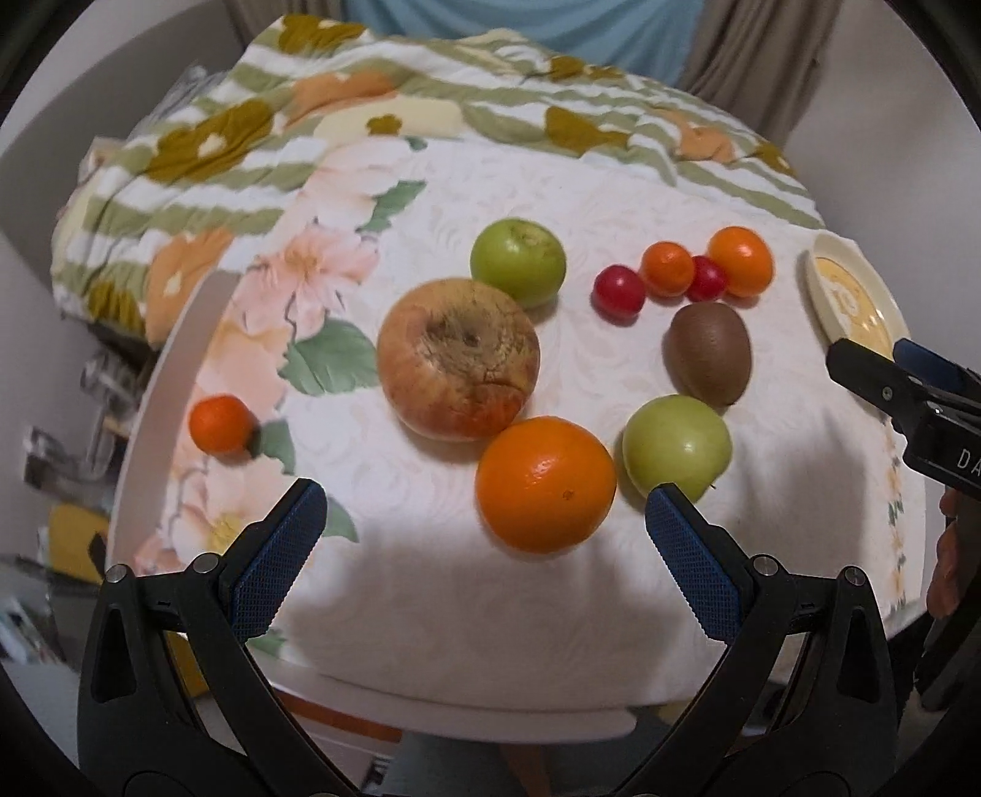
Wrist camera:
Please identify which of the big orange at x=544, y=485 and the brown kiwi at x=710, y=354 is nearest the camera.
The big orange is closest.
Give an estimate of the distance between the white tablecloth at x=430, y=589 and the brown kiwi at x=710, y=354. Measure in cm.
Somewhere around 18.7 cm.
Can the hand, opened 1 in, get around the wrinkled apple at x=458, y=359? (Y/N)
N
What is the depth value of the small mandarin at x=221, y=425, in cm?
Estimated at 15.2 cm.
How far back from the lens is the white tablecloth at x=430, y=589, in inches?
Depth: 6.1 in.
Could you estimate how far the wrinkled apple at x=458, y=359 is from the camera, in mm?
I'd say 139 mm.
